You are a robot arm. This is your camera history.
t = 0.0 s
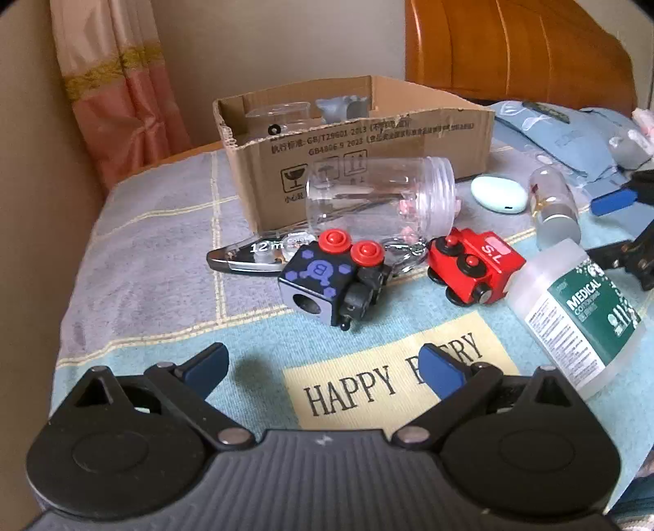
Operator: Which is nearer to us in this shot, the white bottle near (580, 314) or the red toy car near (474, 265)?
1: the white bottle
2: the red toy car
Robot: 1
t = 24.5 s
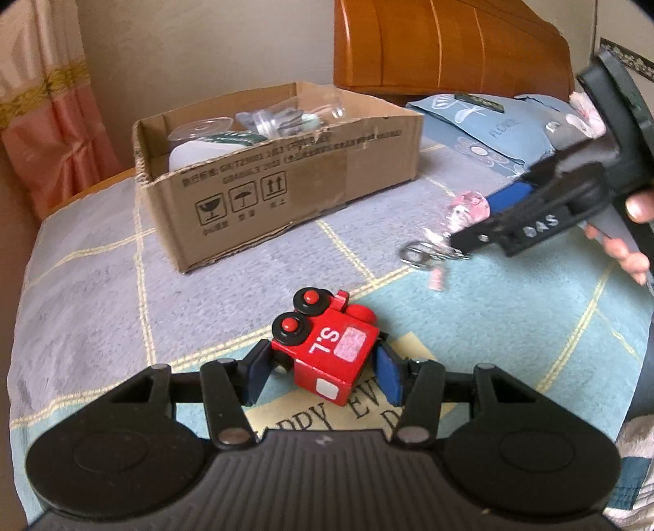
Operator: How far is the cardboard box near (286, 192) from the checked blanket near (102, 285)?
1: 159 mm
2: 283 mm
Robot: 1
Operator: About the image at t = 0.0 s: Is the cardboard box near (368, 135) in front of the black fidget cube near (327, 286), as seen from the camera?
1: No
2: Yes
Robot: 1
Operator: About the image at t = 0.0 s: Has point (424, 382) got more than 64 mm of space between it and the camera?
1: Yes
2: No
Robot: 1
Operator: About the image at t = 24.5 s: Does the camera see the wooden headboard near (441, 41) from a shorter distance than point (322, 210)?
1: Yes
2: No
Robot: 2
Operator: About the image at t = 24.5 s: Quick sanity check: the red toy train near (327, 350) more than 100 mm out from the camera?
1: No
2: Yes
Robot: 2
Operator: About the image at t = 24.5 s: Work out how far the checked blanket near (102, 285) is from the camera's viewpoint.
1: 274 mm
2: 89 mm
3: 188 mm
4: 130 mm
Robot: 3
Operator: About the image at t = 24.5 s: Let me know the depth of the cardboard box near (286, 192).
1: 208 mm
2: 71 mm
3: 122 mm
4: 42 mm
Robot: 1
